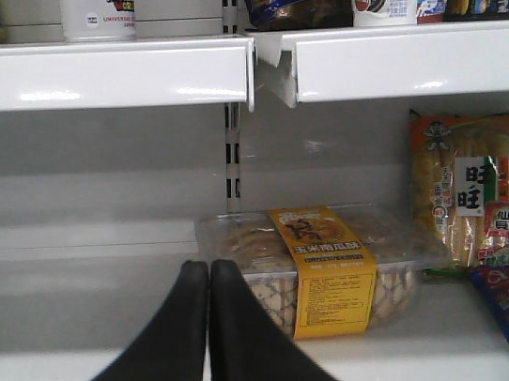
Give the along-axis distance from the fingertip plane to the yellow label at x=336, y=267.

About 26.5 centimetres.

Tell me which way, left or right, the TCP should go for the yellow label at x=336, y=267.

I'd say right.

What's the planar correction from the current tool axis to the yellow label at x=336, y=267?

It's 12.0 centimetres right and 15.8 centimetres down in the gripper's frame.

